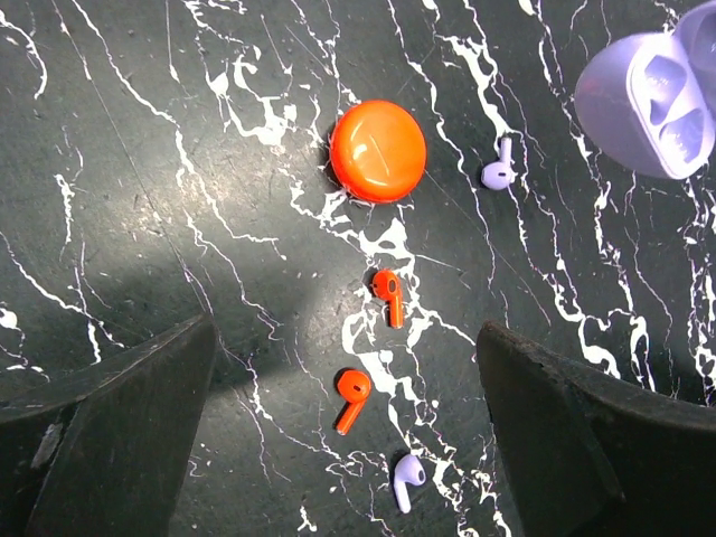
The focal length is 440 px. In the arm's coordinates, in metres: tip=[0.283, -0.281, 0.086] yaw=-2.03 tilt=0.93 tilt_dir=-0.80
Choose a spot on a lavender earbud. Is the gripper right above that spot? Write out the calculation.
Lavender earbud: pixel (408, 469)
Going straight down, the gripper lands at: (287, 308)
Gap right in the picture ≈ 0.064 m
Gap up in the picture ≈ -0.087 m
Picture right, in the arm's axes = (cos(yaw), sin(yaw)) = (cos(-2.03), sin(-2.03)) = (-0.443, -0.896)
Picture up, in the arm's axes = (-sin(yaw), cos(yaw)) = (0.896, -0.443)
Move = gap right * picture right + gap up * picture up = 0.064 * (-0.443, -0.896) + (-0.087) * (0.896, -0.443) = (-0.106, -0.019) m
New position = tip + move = (0.283, -0.281) + (-0.106, -0.019) = (0.177, -0.300) m
Length of the move = sqrt((-0.106)^2 + (-0.019)^2) = 0.108 m
Lined up (within 0.02 m)? 0.108 >= 0.02, so no
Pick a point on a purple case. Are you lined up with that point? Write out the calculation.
Purple case: pixel (644, 94)
Going straight down, the gripper lands at: (287, 308)
Gap right in the picture ≈ 0.068 m
Gap up in the picture ≈ 0.070 m
Picture right, in the arm's axes = (cos(yaw), sin(yaw)) = (cos(-2.03), sin(-2.03)) = (-0.443, -0.896)
Picture up, in the arm's axes = (-sin(yaw), cos(yaw)) = (0.896, -0.443)
Move = gap right * picture right + gap up * picture up = 0.068 * (-0.443, -0.896) + 0.070 * (0.896, -0.443) = (0.033, -0.092) m
New position = tip + move = (0.283, -0.281) + (0.033, -0.092) = (0.316, -0.373) m
Length of the move = sqrt(0.033^2 + (-0.092)^2) = 0.098 m
Lined up (within 0.02 m)? 0.098 >= 0.02, so no
